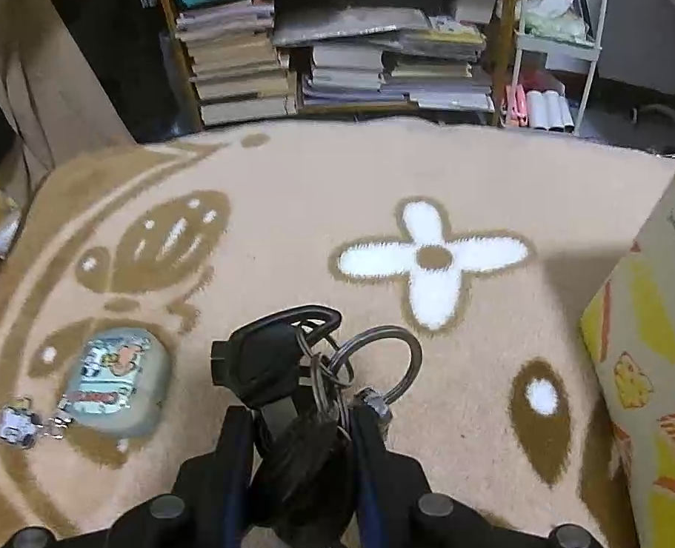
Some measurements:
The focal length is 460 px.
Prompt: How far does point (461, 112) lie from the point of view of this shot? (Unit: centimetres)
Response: About 100.7 cm

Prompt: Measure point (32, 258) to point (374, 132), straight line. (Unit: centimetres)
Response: About 29.7 cm

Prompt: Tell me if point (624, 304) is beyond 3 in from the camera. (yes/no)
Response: Yes

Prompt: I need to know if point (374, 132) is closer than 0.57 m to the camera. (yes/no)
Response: Yes

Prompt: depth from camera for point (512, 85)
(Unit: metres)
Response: About 0.915 m

